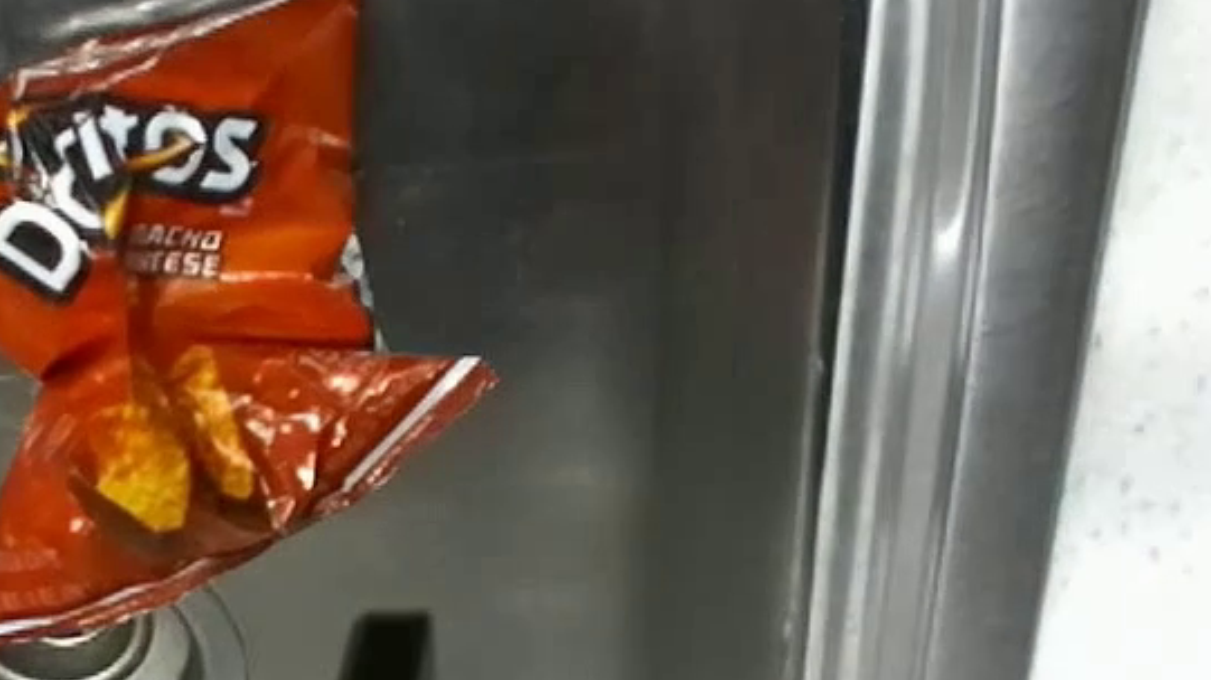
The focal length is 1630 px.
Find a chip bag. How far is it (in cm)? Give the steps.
Pixel: (110, 204)
Endpoints: (63, 49), (248, 558)
Size in the image = √((248 - 63)² + (558 - 49)²) = 542 px
Physical size ≈ 12.2 cm
Depth = focal length × physical size / size in the image = 1630 × 12.2 / 542 = 36.7 cm
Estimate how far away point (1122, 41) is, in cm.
28.9
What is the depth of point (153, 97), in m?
0.349
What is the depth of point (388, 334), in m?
0.429
